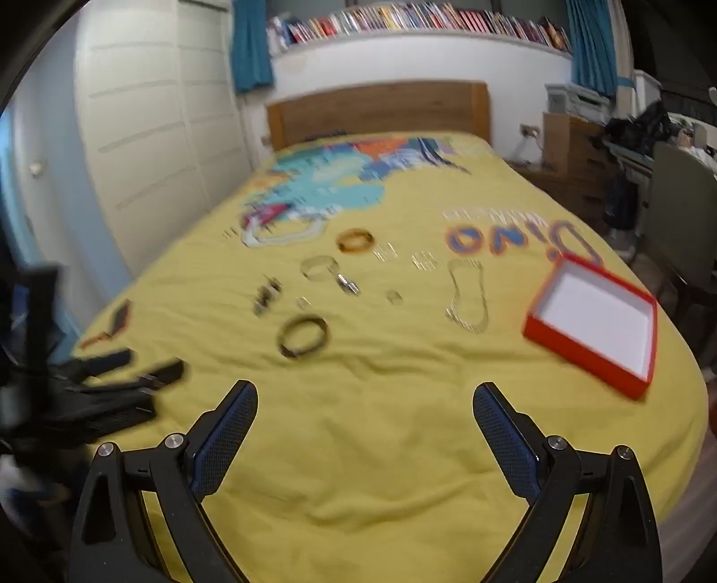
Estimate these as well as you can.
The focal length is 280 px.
Comparing the spot at <314, 411> and the spot at <577, 176>, the smaller distance from the camera belongs to the spot at <314, 411>.
Measured from the camera, the spot at <575, 208> is 1381 mm away.
The depth of the spot at <335, 412> is 284 mm.
